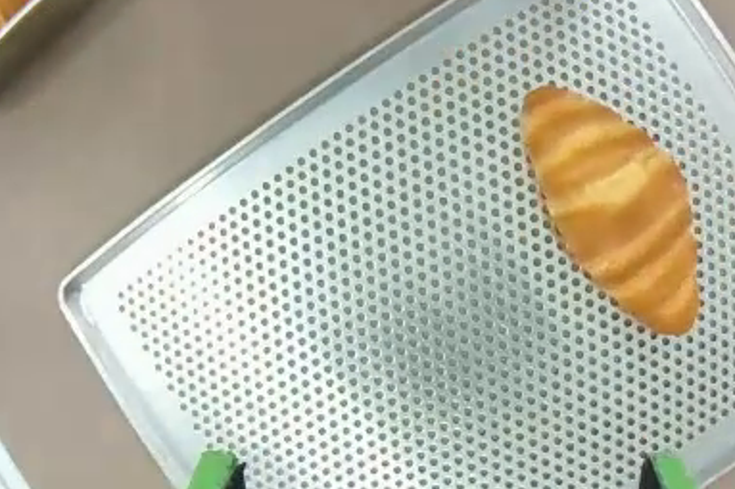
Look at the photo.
[INFO] depth to the bread near (x=616, y=196): 321 mm.
[INFO] the bread near (x=616, y=196) real-world length: 139 mm.
[INFO] grip width for the bread near (x=616, y=196): 66 mm.
[INFO] the perforated silver metal tray near (x=352, y=307) distance to camera: 381 mm.
